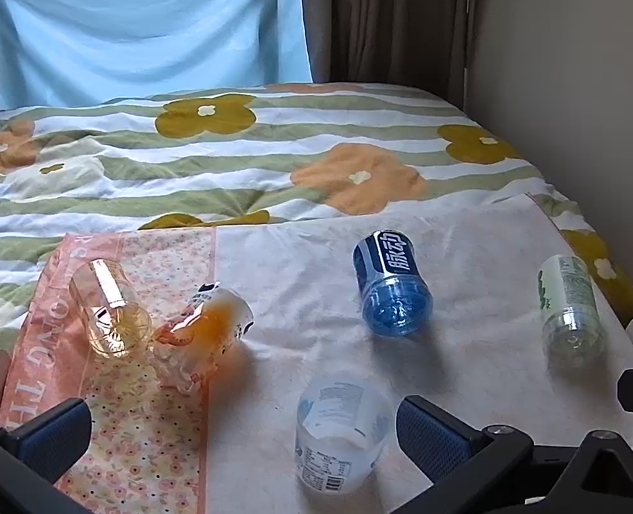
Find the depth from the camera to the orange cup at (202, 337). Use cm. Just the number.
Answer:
36.2
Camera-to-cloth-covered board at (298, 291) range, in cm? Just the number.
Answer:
48.3
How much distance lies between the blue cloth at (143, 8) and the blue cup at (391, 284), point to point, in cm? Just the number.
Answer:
145.5
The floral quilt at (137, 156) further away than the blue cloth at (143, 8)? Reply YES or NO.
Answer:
NO
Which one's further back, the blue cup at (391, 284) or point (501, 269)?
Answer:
point (501, 269)
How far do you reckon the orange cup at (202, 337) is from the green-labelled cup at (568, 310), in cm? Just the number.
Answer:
33.2
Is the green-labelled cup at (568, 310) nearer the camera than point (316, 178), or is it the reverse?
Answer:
green-labelled cup at (568, 310)
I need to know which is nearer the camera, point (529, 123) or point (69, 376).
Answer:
point (69, 376)
